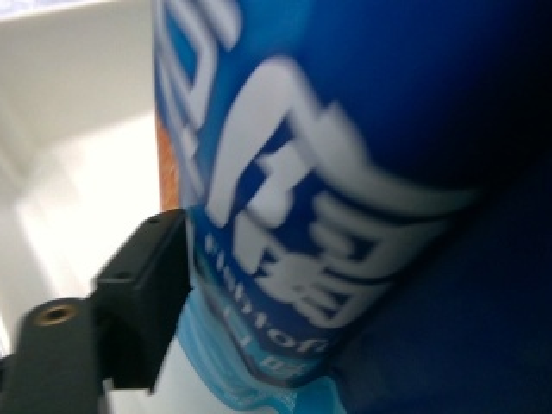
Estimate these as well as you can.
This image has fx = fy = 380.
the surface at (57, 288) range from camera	182 mm
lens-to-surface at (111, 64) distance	219 mm
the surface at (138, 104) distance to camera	250 mm
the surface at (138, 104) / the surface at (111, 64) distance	35 mm
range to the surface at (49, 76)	202 mm
